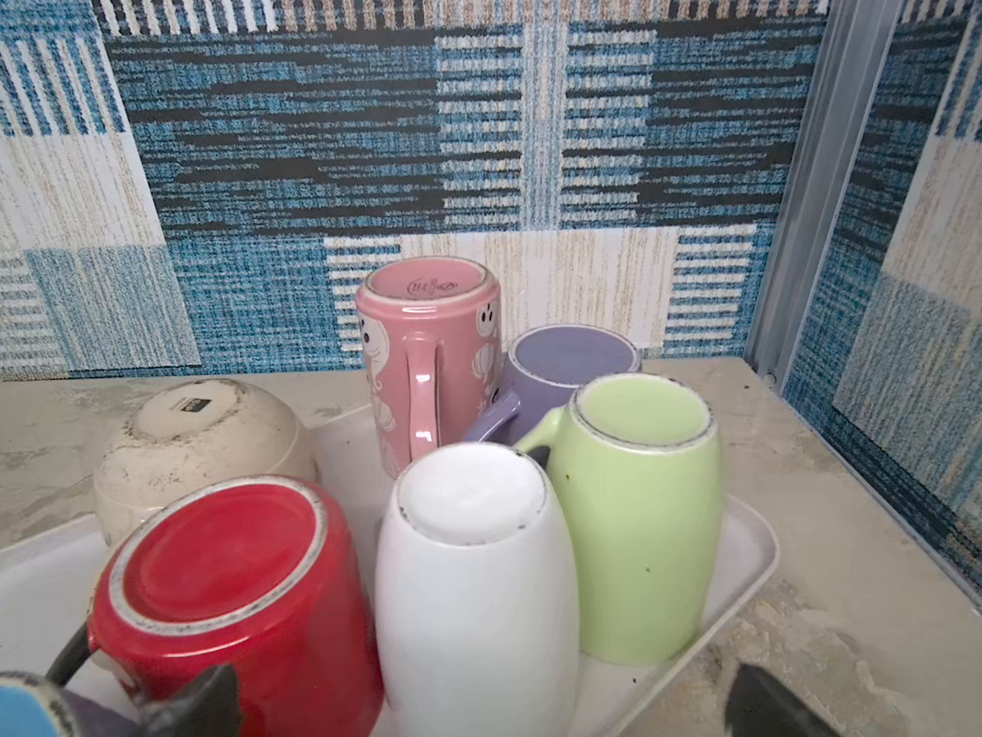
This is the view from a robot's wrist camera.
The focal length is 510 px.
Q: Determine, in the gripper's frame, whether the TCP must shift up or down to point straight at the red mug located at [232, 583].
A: down
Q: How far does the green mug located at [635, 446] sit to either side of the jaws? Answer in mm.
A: right by 57 millimetres
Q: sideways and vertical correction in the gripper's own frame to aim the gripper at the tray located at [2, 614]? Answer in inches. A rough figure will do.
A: left by 10 inches, down by 4 inches
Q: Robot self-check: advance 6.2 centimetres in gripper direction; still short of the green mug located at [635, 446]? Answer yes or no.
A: yes
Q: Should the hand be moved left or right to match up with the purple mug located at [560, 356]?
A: right
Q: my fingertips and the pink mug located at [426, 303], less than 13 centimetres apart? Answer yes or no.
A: no
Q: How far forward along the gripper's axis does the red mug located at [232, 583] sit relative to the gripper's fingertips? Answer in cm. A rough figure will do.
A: roughly 6 centimetres
